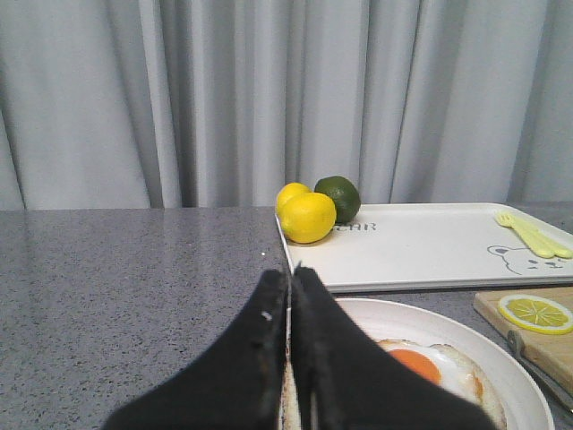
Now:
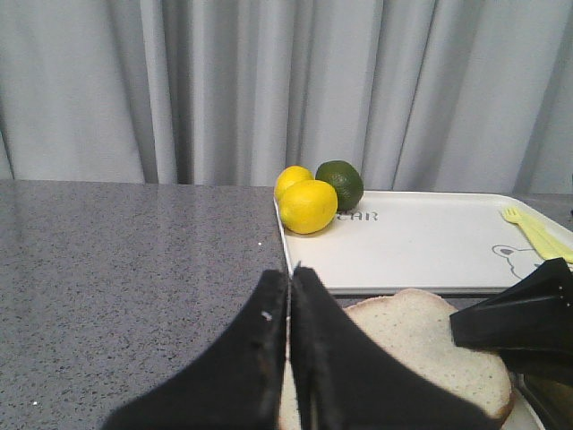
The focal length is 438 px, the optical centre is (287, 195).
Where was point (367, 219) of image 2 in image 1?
[366, 229]
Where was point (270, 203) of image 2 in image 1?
[272, 220]
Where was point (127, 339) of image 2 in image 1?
[140, 337]
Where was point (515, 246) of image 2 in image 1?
[509, 246]
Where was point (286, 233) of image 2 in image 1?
[287, 243]
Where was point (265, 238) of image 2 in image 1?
[268, 249]
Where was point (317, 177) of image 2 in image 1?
[315, 191]
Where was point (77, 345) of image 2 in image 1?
[92, 343]
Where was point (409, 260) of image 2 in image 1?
[407, 261]
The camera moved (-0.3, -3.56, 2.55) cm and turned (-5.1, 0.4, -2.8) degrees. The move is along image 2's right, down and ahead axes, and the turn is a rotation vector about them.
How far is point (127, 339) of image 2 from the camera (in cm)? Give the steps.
Same point in image 1: (140, 337)
Lens distortion: small
Corrected for the turn = (140, 337) rotated by (5.1, -0.4, 2.8) degrees = (134, 288)
Shift in y = 288 - 339 = -51 px
Pixels from centre = 288 - 195 = 93 px
Depth = (focal length * move down - pixels from centre * move ahead) / shift = (438 * (-3.56) - 93 * 2.55) / (-51) = (-1559.28 - 237.15) / (-51) = -1796.43 / (-51) = 35.2 cm
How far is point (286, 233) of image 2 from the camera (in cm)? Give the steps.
Same point in image 1: (287, 243)
Lens distortion: small
Corrected for the turn = (287, 243) rotated by (5.1, -0.4, 2.8) degrees = (283, 204)
Shift in y = 204 - 233 = -29 px
Pixels from centre = 204 - 195 = 9 px
Depth = (focal length * move down - pixels from centre * move ahead) / shift = (438 * (-3.56) - 9 * 2.55) / (-29) = (-1559.28 - 22.95) / (-29) = -1582.23 / (-29) = 54.6 cm
